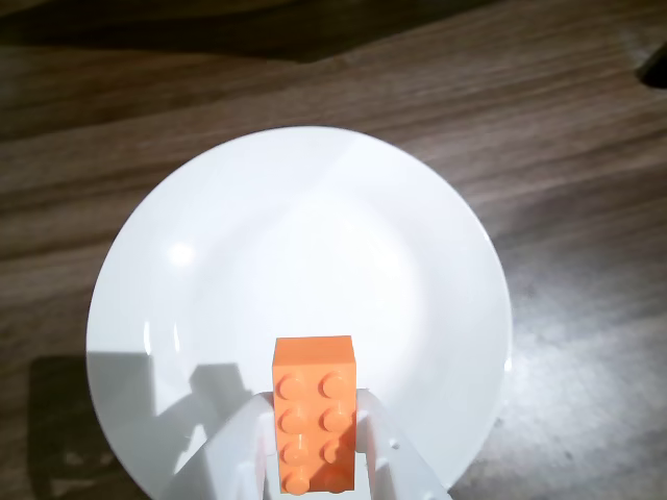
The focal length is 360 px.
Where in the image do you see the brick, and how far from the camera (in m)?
[313,413], 0.078 m

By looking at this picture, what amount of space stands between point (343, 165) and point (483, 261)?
7.5 centimetres

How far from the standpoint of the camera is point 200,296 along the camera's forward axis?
0.159 metres

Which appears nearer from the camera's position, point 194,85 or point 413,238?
point 413,238

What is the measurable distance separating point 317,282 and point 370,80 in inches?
5.00

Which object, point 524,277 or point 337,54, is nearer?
point 524,277

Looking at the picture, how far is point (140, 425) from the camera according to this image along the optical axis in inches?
5.20

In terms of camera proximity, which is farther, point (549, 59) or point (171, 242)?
point (549, 59)

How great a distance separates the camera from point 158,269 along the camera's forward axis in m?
0.155

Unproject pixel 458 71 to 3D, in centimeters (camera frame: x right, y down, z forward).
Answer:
(8.8, -11.6, 20.9)

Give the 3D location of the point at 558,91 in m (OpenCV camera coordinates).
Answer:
(0.141, -0.101, 0.201)

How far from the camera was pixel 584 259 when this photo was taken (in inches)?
6.47

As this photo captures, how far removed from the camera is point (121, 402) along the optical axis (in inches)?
5.28

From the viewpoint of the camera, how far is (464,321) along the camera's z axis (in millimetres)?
146

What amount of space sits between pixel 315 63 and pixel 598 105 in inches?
6.27

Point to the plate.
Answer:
(219, 260)

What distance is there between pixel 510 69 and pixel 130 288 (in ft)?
0.765

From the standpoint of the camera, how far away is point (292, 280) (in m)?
0.165

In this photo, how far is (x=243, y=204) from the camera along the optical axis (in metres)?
0.169
